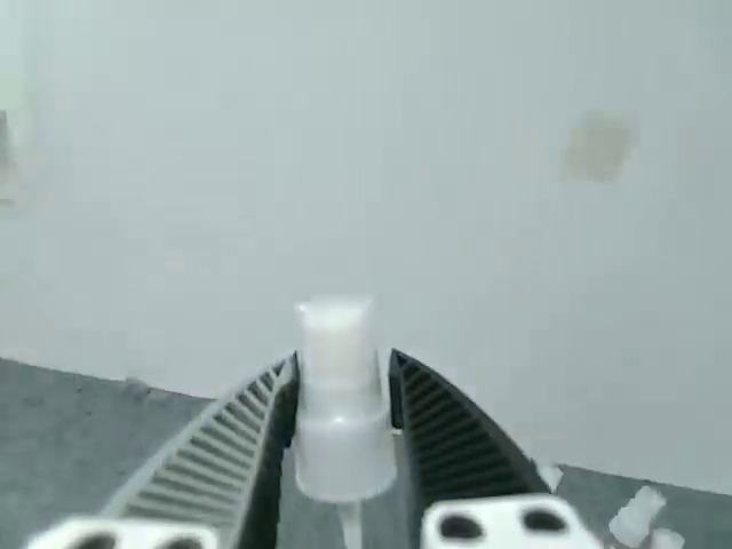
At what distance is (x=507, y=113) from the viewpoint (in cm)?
48.3

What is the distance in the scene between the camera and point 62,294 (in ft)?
1.925

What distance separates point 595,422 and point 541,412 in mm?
65

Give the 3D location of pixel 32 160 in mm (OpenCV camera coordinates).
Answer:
(-344, -124, 536)

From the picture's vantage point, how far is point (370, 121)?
0.496 meters

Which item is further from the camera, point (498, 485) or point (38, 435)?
point (38, 435)

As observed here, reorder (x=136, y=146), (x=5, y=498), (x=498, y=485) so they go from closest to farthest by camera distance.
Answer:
(x=498, y=485) < (x=5, y=498) < (x=136, y=146)

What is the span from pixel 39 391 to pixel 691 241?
66.5cm

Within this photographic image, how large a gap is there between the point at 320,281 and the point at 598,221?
29.5cm

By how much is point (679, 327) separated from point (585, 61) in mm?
303

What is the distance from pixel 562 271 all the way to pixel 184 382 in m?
0.461

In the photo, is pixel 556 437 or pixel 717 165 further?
pixel 556 437

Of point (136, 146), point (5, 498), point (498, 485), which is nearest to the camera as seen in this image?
point (498, 485)

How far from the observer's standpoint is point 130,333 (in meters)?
0.616

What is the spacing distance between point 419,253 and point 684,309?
0.943 feet

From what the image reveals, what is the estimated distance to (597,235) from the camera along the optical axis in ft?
1.721

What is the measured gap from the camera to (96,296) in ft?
1.951

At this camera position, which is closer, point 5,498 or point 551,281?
point 5,498

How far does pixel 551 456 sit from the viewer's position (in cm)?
64.4

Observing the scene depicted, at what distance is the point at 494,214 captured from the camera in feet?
1.723

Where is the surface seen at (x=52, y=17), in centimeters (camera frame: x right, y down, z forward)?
(-29.0, -24.4, 47.8)

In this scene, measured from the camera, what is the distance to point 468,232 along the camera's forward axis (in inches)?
21.09

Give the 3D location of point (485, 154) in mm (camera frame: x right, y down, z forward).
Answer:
(117, -122, 500)
